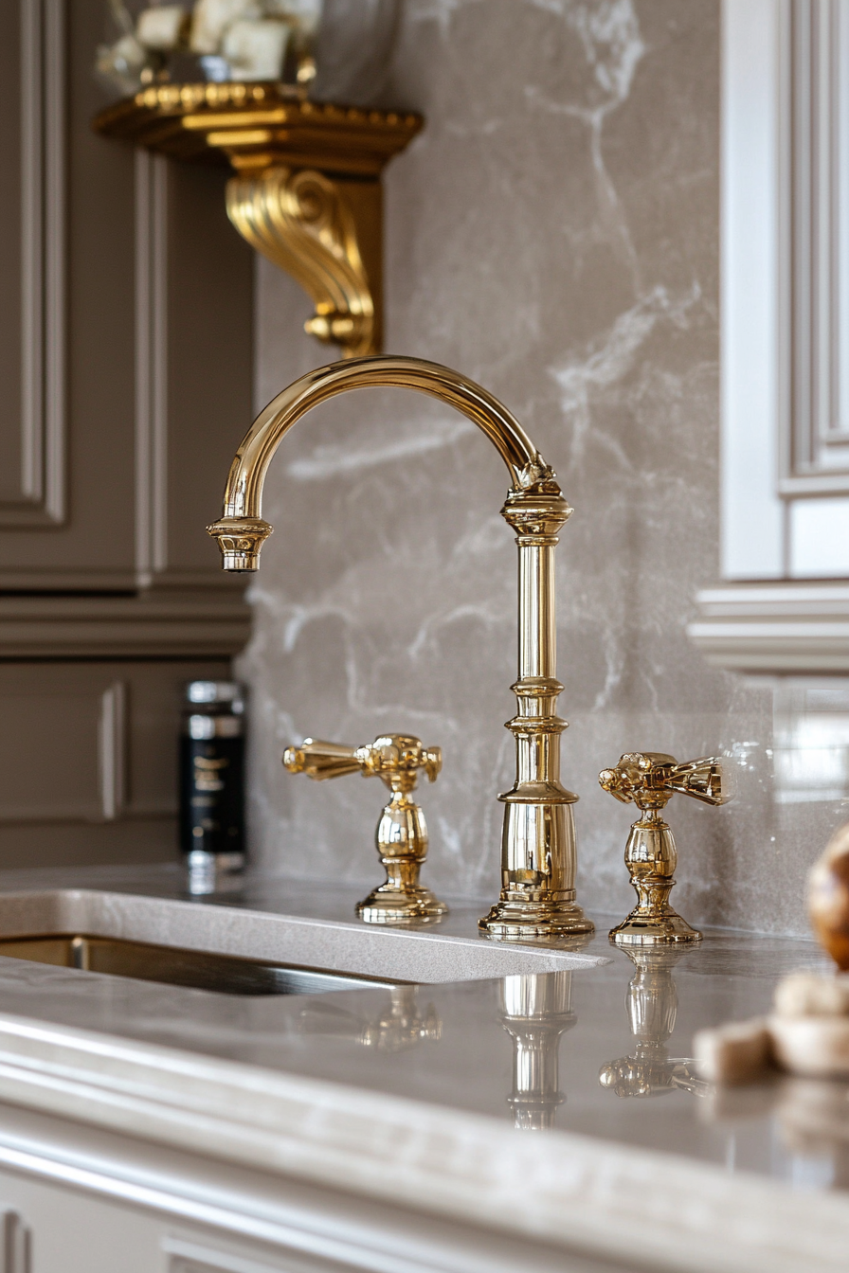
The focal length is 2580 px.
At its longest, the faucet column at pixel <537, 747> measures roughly 0.2 m.
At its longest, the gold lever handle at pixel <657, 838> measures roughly 0.1 m.
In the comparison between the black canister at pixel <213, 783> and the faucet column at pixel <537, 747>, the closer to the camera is the faucet column.
